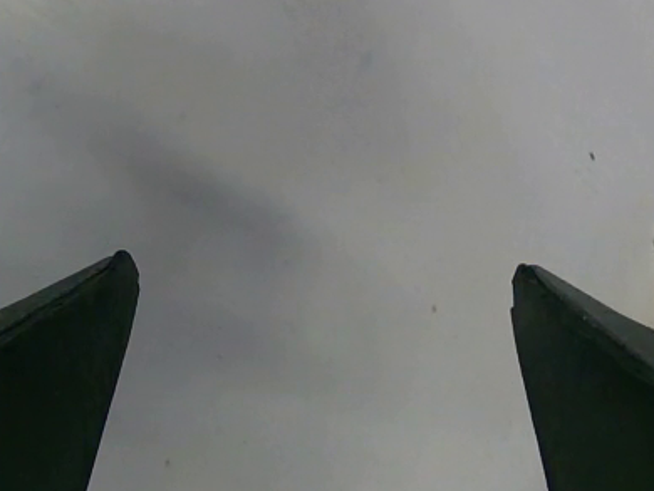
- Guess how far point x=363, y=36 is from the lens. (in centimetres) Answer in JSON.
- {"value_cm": 27.1}
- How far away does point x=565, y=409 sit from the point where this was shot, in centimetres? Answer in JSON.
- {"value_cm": 11.3}
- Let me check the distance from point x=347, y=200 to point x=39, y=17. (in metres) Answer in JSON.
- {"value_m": 0.141}
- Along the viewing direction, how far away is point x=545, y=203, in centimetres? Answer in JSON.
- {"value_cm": 34.8}
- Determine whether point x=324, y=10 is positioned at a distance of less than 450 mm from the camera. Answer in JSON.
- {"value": true}
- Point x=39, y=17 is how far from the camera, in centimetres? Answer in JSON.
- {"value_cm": 21.6}
